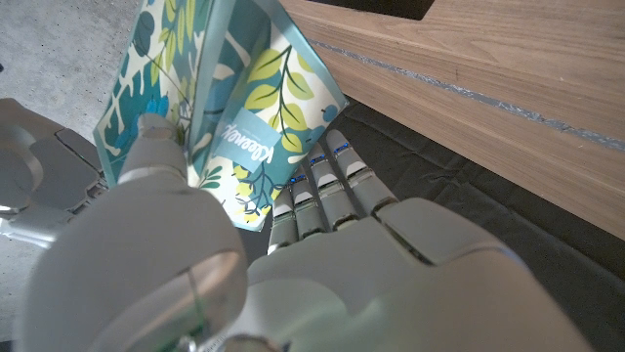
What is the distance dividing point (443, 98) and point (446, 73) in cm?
6.9

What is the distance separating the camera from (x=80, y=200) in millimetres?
203

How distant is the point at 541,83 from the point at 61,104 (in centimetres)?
107.5

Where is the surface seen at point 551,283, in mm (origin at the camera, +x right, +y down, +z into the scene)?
(463, 178, 417)

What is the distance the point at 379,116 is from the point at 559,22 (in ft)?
1.746

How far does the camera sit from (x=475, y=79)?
30.2 centimetres

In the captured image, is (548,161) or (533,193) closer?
(548,161)

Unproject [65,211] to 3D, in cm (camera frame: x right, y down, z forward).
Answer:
(-21.3, 2.5, 19.3)

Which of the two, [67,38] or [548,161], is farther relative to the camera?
[67,38]

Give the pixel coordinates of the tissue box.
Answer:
[235, 117]

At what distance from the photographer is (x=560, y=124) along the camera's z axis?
0.268 m

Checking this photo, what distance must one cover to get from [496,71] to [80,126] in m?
1.052

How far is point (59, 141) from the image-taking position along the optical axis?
207 mm

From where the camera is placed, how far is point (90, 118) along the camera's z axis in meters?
0.705

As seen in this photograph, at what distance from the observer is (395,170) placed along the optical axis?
638mm

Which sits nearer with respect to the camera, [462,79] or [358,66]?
[462,79]

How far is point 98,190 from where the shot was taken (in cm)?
21.9

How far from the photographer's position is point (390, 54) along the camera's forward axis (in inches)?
15.43
